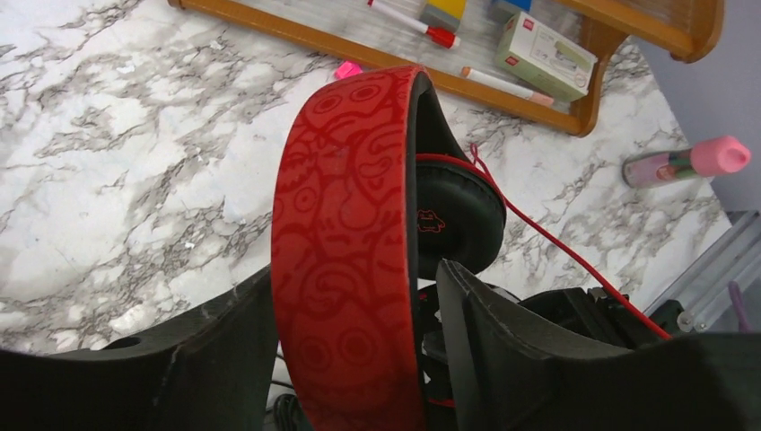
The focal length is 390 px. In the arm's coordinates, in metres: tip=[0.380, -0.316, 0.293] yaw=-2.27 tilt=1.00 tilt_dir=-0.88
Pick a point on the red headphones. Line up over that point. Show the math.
Red headphones: pixel (389, 206)
Spot straight below the gripper: (365, 269)
Error right in the image ≈ -0.009 m (measured parallel to the ground, though from here the point appears right of the landing spot)
Error up in the image ≈ 0.016 m
Image right, in the arm's axes = (cos(yaw), sin(yaw)) = (cos(-2.27), sin(-2.27)) = (-0.644, -0.765)
Image up, in the arm's axes = (-sin(yaw), cos(yaw)) = (0.765, -0.644)
Move = error right · image right + error up · image up = -0.009 · (-0.644, -0.765) + 0.016 · (0.765, -0.644) = (0.018, -0.003) m
New position = tip + move = (0.380, -0.316) + (0.018, -0.003) = (0.398, -0.319) m
Distance to move = √(0.018² + (-0.003)²) = 0.018 m
Lined up to begin with (within 0.02 m)? 0.018 < 0.02, so yes
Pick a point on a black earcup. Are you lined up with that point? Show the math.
Black earcup: pixel (460, 208)
Spot straight below the gripper: (365, 269)
Error right in the image ≈ 0.057 m
Error up in the image ≈ 0.030 m
Image right, in the arm's axes = (cos(yaw), sin(yaw)) = (cos(-2.27), sin(-2.27)) = (-0.644, -0.765)
Image up, in the arm's axes = (-sin(yaw), cos(yaw)) = (0.765, -0.644)
Move = error right · image right + error up · image up = 0.057 · (-0.644, -0.765) + 0.030 · (0.765, -0.644) = (-0.014, -0.063) m
New position = tip + move = (0.380, -0.316) + (-0.014, -0.063) = (0.366, -0.379) m
Distance to move = √((-0.014)² + (-0.063)²) = 0.065 m
Lined up (within 0.02 m)? 0.065 ≥ 0.02, so no
